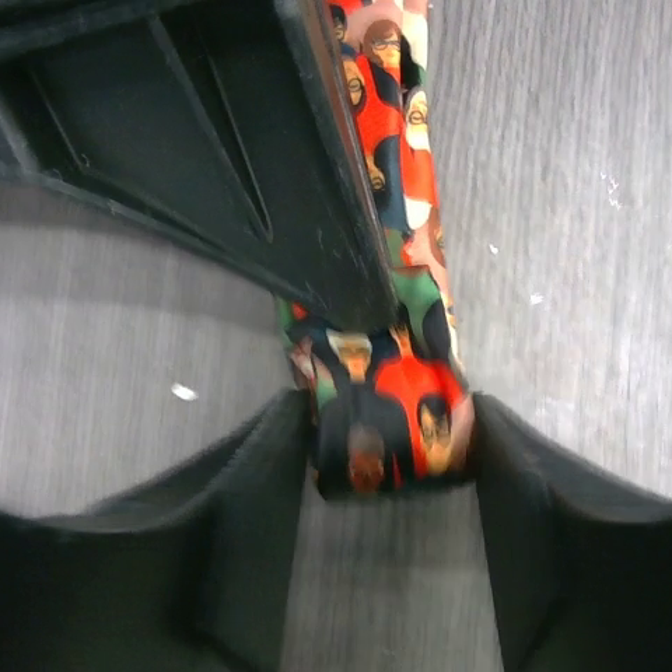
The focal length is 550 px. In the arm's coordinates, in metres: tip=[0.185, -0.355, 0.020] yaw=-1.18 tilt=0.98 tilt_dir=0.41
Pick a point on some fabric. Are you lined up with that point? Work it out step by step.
Fabric: at (392, 413)
Spot straight below the gripper: (389, 406)
Offset right in the picture ~ 0.001 m
Offset up in the picture ~ -0.002 m
Picture right, in the arm's axes = (cos(yaw), sin(yaw)) = (cos(-1.18), sin(-1.18)) = (0.381, -0.925)
Picture up, in the arm's axes = (-sin(yaw), cos(yaw)) = (0.925, 0.381)
Move = offset right * picture right + offset up * picture up = 0.001 * (0.381, -0.925) + (-0.002) * (0.925, 0.381) = (-0.001, -0.002) m
New position = tip + move = (0.185, -0.355) + (-0.001, -0.002) = (0.184, -0.357) m
Distance to move = sqrt((-0.001)**2 + (-0.002)**2) = 0.002 m
Lined up (within 0.02 m)? 0.002 < 0.02, so yes
